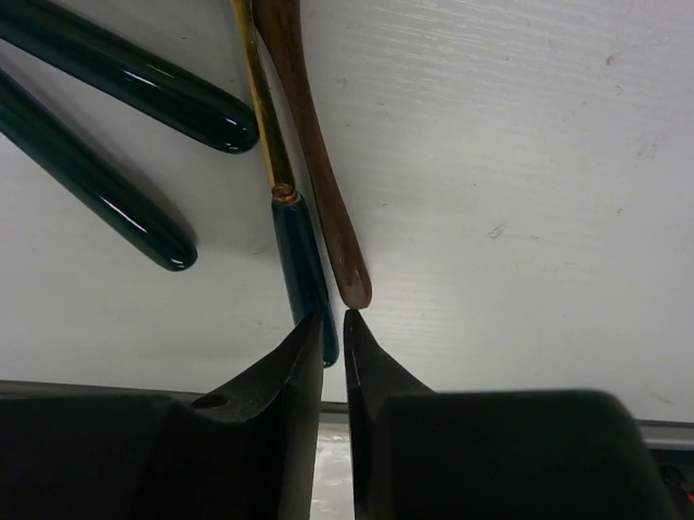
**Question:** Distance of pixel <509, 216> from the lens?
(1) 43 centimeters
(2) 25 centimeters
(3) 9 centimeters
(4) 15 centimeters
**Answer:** 4

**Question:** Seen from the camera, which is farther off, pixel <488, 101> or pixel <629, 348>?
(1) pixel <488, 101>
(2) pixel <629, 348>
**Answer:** 2

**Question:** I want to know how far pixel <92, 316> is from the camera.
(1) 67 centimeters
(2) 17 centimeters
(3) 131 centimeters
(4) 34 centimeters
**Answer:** 2

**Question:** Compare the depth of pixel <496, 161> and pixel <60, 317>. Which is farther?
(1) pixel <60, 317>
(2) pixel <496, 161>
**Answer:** 1

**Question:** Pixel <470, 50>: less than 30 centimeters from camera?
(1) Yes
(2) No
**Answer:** 1

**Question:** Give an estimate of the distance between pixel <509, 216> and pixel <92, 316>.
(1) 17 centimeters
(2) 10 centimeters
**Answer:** 1

